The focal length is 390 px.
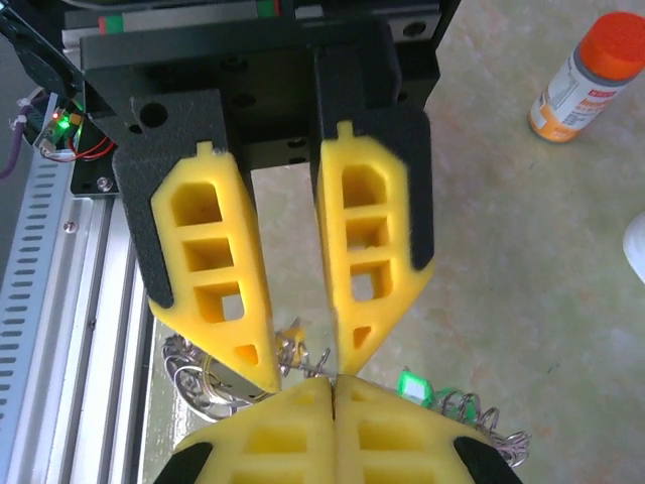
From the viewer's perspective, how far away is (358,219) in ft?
0.31

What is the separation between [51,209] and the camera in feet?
1.22

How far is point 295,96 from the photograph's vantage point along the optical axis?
109mm

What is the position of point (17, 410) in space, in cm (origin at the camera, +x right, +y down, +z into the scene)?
(-25.0, 13.7, 31.6)

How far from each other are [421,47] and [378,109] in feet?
0.13

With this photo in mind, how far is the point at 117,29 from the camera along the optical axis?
0.292 feet

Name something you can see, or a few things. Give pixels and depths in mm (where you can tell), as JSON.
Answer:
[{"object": "green key", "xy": [412, 384], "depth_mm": 318}, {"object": "keyring", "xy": [197, 381]}]

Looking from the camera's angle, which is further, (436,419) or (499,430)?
(499,430)

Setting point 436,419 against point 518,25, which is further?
point 518,25

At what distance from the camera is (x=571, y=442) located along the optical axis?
0.998 feet

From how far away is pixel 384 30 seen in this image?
0.304 ft

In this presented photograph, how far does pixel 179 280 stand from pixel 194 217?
1.6 centimetres

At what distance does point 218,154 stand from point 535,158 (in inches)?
15.12

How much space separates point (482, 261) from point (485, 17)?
297 millimetres

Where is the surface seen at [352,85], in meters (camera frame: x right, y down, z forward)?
(0.006, -0.036, 0.090)

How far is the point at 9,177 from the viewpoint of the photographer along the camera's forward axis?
38.5 cm

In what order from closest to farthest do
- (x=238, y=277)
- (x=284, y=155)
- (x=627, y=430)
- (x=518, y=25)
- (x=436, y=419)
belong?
(x=436, y=419) < (x=238, y=277) < (x=284, y=155) < (x=627, y=430) < (x=518, y=25)

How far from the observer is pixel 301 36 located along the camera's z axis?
3.55 inches
